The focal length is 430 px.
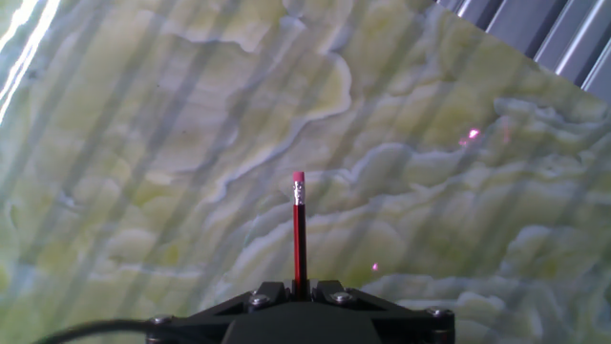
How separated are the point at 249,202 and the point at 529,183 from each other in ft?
0.653

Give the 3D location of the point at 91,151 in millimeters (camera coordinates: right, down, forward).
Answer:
(-158, -12, 314)

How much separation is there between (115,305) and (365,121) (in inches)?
8.95

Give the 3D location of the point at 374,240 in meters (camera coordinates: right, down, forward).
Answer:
(0.048, 0.052, 0.311)

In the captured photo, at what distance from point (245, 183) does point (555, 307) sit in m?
0.239

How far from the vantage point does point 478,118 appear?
0.998 ft

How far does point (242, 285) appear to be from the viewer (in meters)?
0.316

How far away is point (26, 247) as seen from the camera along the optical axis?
0.319 metres

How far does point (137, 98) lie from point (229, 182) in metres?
0.089

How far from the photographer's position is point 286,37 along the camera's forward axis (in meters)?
0.306

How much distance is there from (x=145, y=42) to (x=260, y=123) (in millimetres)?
100

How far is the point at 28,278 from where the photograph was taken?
32.1 centimetres

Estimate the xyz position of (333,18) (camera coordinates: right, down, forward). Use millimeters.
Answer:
(18, -105, 304)

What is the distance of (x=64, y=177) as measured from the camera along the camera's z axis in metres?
0.316

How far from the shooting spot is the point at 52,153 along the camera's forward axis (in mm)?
315

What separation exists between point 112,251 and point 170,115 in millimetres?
109

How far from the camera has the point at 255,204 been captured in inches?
12.31

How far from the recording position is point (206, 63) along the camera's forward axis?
0.309 m
